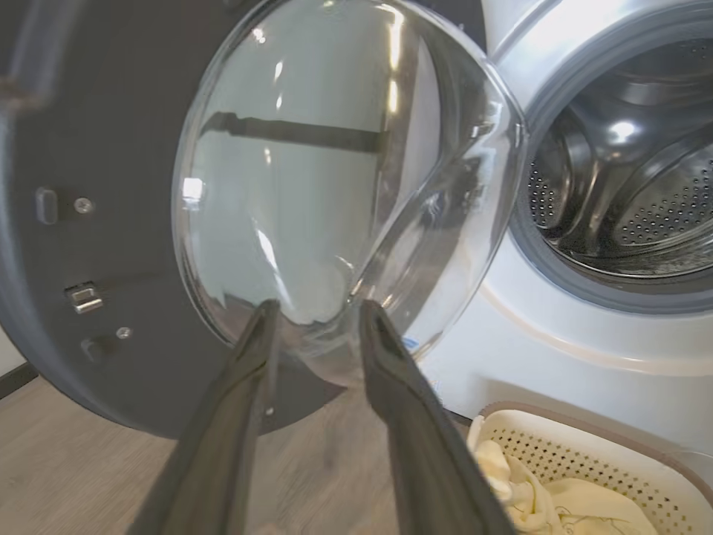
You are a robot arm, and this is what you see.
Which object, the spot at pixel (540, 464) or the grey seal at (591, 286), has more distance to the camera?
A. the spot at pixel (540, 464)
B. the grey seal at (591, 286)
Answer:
A
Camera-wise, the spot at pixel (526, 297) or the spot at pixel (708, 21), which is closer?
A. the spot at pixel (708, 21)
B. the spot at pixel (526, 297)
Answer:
A
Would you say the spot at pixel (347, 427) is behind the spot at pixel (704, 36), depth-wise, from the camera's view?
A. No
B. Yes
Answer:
B
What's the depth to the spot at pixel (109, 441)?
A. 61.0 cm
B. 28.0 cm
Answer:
A
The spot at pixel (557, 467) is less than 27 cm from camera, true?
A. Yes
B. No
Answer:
B
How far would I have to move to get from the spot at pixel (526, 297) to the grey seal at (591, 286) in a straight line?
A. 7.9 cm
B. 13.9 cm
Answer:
A
